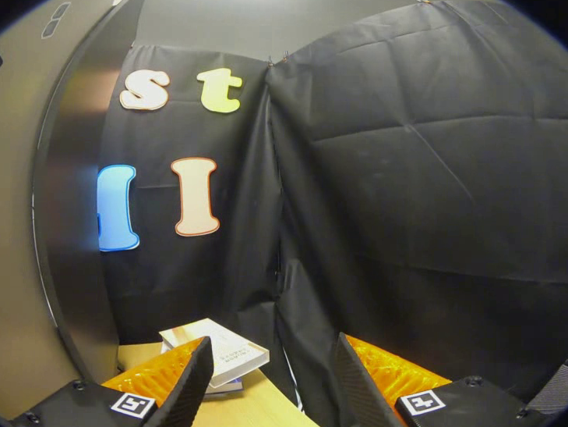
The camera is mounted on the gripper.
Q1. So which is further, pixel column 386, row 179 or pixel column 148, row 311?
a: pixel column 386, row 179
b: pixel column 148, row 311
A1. b

